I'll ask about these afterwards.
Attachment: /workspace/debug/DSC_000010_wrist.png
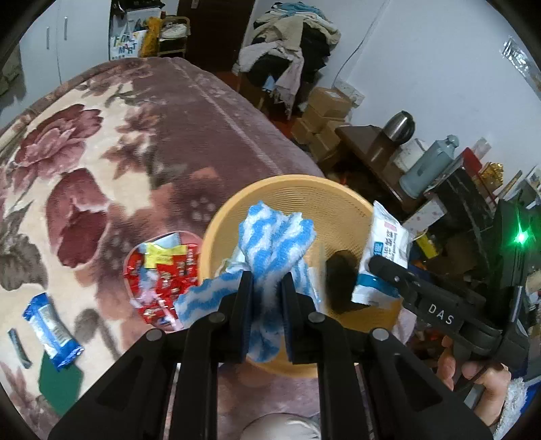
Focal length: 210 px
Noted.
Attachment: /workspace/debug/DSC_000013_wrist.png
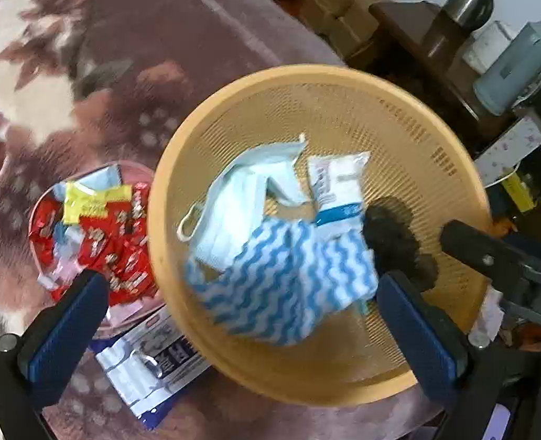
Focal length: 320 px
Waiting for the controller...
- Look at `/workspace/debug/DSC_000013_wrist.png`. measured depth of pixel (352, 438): 27 centimeters
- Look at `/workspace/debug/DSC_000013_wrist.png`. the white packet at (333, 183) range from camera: 30 centimeters
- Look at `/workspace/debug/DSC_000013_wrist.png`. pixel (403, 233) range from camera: 27 centimeters
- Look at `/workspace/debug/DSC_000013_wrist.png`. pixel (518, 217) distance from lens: 79 centimeters
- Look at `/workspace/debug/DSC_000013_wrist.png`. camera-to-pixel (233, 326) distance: 20 centimeters
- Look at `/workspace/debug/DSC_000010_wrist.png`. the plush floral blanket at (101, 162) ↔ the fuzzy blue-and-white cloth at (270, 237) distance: 46 centimeters
